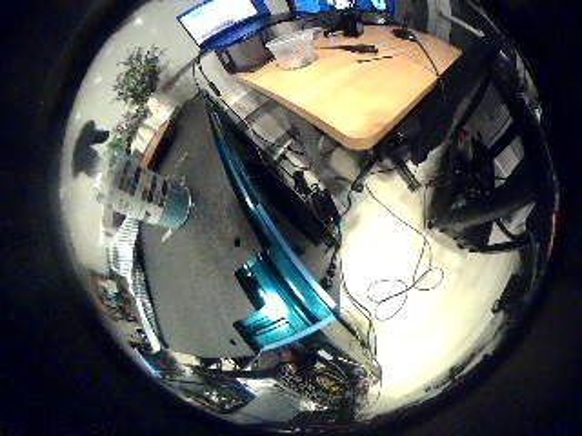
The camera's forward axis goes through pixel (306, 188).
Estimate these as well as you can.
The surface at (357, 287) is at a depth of 28 in.
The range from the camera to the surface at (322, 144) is 45 in.
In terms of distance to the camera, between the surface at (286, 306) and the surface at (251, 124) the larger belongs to the surface at (251, 124).
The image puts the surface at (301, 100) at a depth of 8 in.
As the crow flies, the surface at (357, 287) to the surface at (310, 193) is 28 in.
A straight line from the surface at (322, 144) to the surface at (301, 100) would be 38 in long.
